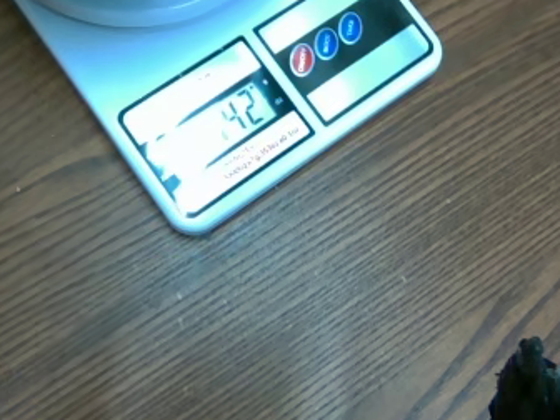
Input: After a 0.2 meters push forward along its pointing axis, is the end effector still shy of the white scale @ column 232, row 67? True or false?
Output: false
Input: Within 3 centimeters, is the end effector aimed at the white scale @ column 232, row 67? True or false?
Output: true
